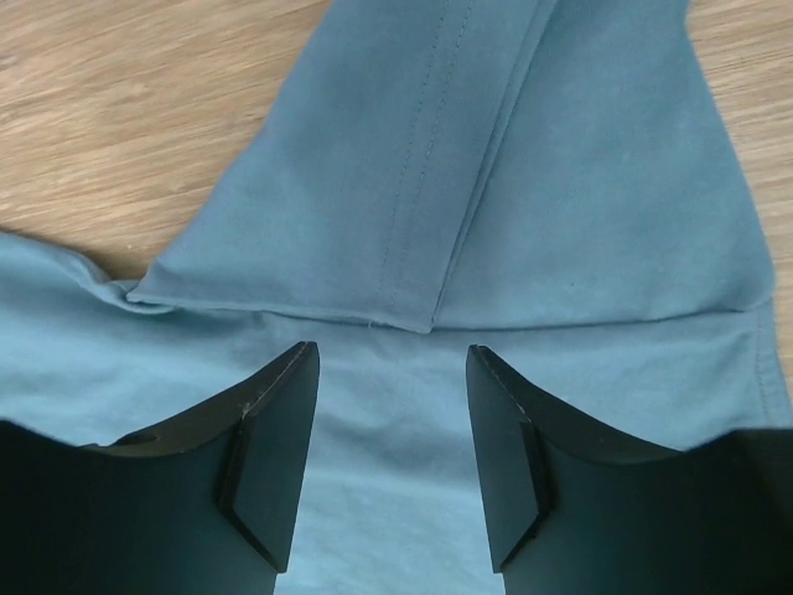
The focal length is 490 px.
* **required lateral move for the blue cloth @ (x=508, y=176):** right
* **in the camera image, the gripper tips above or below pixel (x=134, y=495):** above
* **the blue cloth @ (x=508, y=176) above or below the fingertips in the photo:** above
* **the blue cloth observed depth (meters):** 0.155
